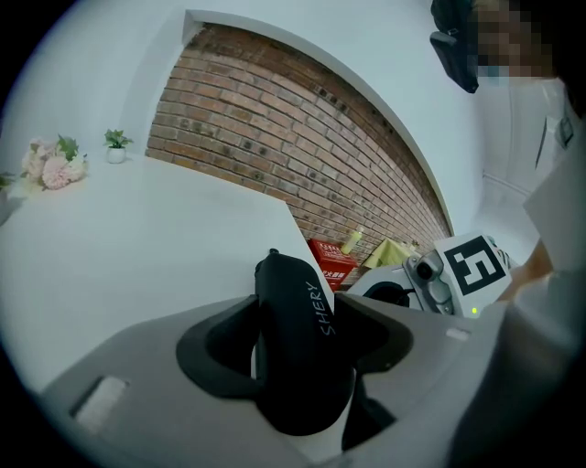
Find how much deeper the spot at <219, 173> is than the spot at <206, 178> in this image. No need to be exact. 0.21 m.
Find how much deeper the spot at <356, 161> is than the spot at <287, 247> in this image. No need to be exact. 0.48 m.
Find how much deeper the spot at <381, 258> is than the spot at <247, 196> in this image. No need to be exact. 0.78 m.
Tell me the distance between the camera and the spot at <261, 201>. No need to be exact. 0.43 m.
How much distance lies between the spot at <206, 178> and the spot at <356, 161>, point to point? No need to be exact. 0.79 m.
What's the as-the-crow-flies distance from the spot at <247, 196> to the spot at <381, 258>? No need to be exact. 1.31 m.
